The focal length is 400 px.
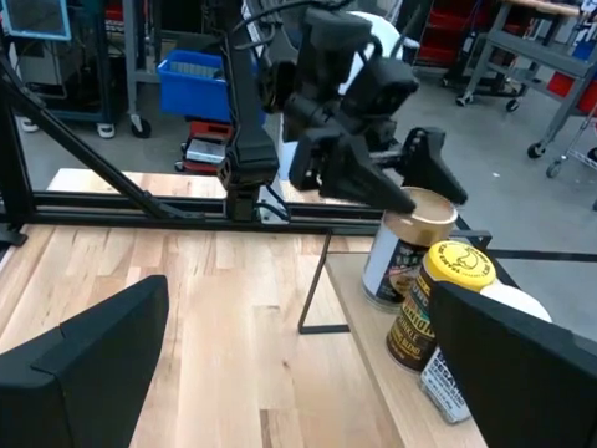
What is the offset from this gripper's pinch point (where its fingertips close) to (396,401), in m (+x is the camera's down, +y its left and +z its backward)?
(0.122, -0.076, -0.217)

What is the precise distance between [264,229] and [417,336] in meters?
0.423

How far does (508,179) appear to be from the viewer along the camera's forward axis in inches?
113.31

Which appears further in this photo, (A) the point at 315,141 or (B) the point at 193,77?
(B) the point at 193,77

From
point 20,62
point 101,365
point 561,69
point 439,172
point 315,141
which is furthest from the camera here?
point 561,69

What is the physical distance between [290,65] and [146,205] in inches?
13.77

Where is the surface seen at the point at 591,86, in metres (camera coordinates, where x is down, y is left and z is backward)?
(-0.972, -2.060, -3.035)

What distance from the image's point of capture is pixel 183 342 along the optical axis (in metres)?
0.502

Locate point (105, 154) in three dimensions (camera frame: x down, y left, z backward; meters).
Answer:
(-0.397, 1.115, -2.231)

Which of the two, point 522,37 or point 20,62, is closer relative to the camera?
point 20,62

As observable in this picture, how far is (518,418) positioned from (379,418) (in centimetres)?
43.7

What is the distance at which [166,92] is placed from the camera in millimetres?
1947

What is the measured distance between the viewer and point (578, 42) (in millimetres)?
3260

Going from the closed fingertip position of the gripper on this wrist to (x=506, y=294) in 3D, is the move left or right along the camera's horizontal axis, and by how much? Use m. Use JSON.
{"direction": "right", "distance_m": 0.140}

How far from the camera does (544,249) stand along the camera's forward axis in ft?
7.320

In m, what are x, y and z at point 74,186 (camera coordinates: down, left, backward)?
(-0.071, 0.423, -0.723)

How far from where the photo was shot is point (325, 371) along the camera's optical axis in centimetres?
50.9

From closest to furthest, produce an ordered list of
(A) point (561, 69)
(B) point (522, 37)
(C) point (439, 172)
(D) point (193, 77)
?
1. (C) point (439, 172)
2. (D) point (193, 77)
3. (A) point (561, 69)
4. (B) point (522, 37)

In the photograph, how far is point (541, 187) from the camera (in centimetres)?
286.7

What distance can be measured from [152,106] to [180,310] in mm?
2689

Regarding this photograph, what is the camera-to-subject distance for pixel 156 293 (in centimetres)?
9.3

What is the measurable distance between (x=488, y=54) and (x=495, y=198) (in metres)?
1.949

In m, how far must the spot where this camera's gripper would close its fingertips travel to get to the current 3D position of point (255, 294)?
0.496

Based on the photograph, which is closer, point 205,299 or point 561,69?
point 205,299

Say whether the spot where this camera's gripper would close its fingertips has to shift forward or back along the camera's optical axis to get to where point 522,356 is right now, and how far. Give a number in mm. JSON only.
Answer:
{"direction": "back", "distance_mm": 32}

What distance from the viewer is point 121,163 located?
2.185 m

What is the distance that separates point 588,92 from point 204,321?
11.503 feet
